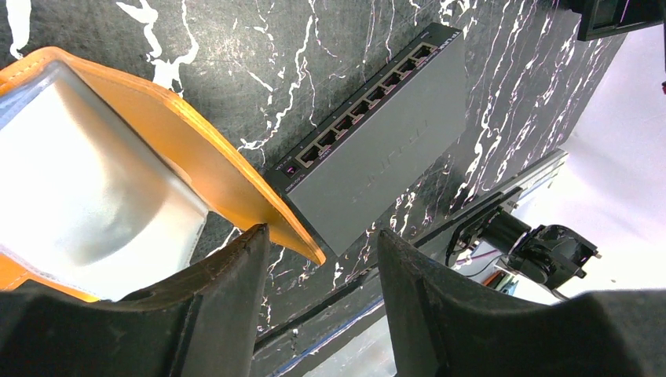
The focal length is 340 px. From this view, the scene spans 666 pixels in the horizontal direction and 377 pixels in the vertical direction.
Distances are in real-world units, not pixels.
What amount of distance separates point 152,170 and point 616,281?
0.94m

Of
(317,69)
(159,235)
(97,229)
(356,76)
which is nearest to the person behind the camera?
(97,229)

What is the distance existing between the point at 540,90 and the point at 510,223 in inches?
8.42

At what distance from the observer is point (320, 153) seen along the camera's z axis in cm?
20.5

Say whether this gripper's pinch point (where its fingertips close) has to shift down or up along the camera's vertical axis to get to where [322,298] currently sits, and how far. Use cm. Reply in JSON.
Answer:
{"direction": "down", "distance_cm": 9.5}

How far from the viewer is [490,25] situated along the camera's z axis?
28.2 cm

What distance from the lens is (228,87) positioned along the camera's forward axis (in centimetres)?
16.7

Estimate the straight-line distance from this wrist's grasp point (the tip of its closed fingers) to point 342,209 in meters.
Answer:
0.09

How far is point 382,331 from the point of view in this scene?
21.76 inches

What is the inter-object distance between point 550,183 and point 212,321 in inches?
33.78

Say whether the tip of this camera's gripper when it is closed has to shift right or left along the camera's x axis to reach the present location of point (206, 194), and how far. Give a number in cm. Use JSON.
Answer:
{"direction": "left", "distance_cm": 5.4}

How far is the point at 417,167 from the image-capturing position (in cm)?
27.8

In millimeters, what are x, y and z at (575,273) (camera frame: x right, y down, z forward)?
(343, 113, 463)

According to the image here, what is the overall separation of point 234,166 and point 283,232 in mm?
40

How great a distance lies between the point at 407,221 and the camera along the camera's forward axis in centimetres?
38.5

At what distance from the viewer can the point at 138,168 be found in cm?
14.7

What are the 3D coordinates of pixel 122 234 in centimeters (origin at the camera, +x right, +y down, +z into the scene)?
(-9.1, 1.9, 14.9)

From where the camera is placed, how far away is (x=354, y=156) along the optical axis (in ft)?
0.72

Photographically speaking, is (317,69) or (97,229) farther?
(317,69)

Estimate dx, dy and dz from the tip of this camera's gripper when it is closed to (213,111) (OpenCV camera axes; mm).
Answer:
(-54, -58, 19)

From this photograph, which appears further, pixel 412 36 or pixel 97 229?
pixel 412 36

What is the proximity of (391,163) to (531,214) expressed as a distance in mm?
718

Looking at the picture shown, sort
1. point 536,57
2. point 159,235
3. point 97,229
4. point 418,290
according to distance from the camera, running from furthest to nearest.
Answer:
point 536,57 > point 159,235 > point 97,229 > point 418,290

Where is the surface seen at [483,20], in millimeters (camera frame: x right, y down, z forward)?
(127, -139, 272)

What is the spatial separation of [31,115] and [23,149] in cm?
1.2

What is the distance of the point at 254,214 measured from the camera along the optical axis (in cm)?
14.7
